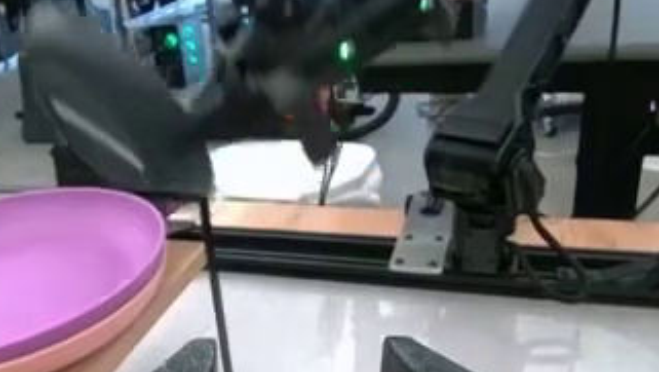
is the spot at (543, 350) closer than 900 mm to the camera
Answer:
Yes.
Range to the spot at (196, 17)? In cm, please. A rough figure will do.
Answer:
437 cm.
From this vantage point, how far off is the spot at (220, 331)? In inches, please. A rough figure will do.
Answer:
18 in.
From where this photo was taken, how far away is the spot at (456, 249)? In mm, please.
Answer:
646 mm.
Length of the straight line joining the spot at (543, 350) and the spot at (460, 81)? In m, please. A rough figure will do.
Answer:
0.44 m.
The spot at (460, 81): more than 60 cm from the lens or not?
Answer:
Yes.
